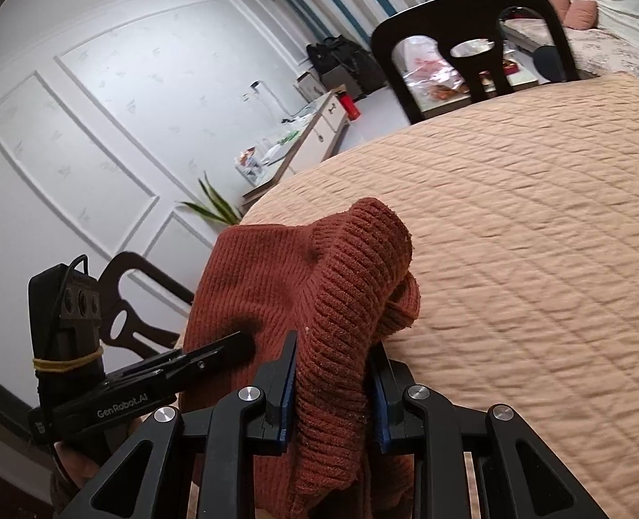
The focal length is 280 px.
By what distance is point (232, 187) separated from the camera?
1.816 meters

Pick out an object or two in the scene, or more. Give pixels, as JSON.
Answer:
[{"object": "ribbed band", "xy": [355, 282]}]

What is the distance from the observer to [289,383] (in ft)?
0.290

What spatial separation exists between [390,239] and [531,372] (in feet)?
0.411

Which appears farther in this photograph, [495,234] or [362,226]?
[495,234]

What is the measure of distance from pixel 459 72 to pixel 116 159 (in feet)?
5.296

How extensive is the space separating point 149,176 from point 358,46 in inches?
117.14

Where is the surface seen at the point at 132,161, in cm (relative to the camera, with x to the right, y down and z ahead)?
(-106.7, -56.3, 127.5)

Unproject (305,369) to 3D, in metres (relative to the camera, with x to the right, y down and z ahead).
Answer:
(-0.005, 0.038, 0.092)

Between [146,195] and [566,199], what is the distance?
66.22 inches

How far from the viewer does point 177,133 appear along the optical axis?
60.42 inches

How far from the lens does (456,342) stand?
0.166 m

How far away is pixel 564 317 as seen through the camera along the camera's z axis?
124 millimetres

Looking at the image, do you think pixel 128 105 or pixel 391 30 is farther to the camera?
pixel 128 105

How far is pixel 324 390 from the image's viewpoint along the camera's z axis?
88mm

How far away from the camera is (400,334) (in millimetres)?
197

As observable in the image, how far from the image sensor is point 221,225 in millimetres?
1696

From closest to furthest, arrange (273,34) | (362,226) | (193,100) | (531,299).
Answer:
1. (362,226)
2. (531,299)
3. (193,100)
4. (273,34)
